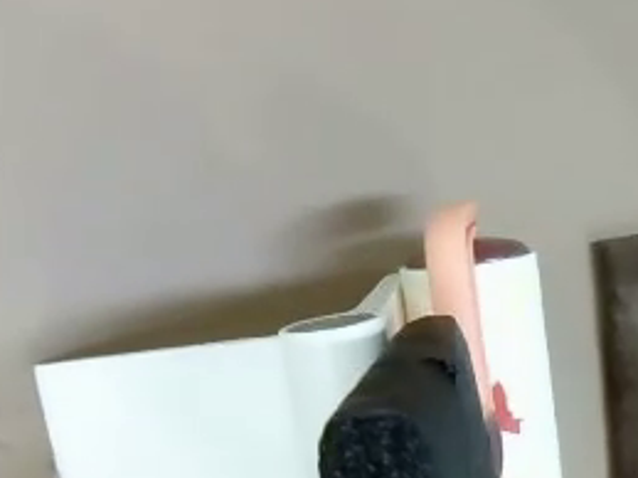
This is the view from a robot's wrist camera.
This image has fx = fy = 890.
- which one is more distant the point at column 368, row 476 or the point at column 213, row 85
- The point at column 213, row 85.
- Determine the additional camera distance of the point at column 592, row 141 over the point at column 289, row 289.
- 6.3 centimeters.
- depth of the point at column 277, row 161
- 29.8 centimeters.
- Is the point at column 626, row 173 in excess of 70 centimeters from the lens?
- No.
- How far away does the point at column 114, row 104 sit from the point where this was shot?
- 27.4 centimeters.
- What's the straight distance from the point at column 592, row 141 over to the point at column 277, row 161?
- 14.3 centimeters.
